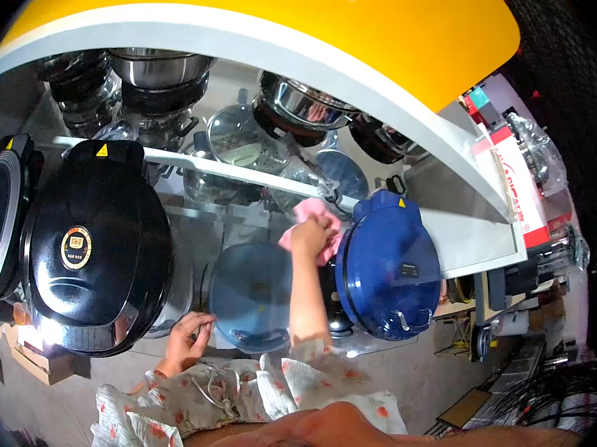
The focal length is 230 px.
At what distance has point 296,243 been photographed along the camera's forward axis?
0.467 meters

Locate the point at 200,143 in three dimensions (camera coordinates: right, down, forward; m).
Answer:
(-0.332, -0.276, 0.700)

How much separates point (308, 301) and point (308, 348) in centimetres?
8.9

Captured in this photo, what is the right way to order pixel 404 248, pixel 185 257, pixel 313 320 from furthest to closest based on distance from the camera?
1. pixel 185 257
2. pixel 404 248
3. pixel 313 320

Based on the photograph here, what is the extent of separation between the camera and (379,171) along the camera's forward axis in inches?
48.97

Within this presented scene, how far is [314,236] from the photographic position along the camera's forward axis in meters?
0.475

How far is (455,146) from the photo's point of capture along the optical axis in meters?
0.241

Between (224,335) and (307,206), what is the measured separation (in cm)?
47.1

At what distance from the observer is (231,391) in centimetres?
23.1

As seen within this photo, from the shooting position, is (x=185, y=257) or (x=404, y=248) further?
(x=185, y=257)

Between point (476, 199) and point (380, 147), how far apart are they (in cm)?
38.0

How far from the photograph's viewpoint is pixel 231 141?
817 mm

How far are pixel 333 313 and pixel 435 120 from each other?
115.4 centimetres

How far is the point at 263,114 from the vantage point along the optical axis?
566 millimetres

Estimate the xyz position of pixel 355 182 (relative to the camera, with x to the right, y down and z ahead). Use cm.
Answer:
(26.7, -19.2, 104.0)

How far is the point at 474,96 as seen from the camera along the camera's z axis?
2481 mm

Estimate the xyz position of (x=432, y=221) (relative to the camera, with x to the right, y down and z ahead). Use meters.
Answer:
(0.470, -0.010, 0.707)

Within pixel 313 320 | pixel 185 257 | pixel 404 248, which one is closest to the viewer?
pixel 313 320

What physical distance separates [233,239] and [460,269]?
907mm

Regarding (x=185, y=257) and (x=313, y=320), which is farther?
(x=185, y=257)

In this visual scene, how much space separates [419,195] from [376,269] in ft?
1.661

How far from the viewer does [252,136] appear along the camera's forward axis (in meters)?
0.853
